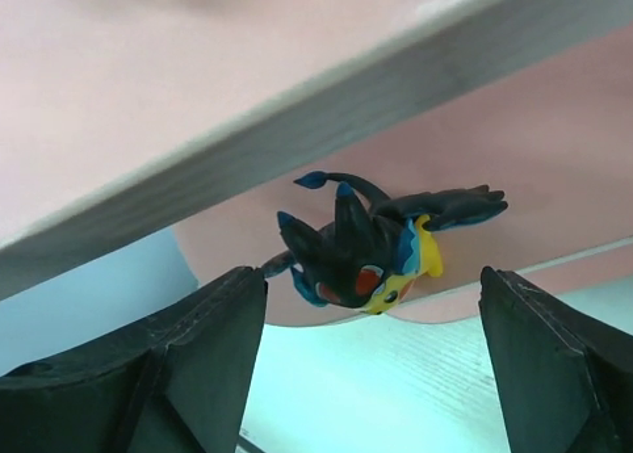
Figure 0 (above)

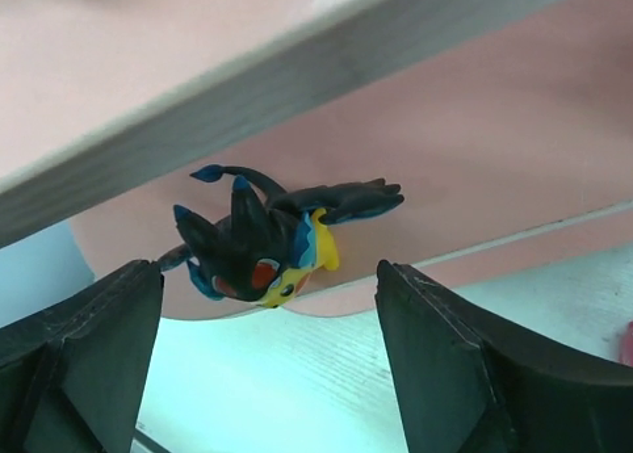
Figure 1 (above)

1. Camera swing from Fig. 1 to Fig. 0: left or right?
left
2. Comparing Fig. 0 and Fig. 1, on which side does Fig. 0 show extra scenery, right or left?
left
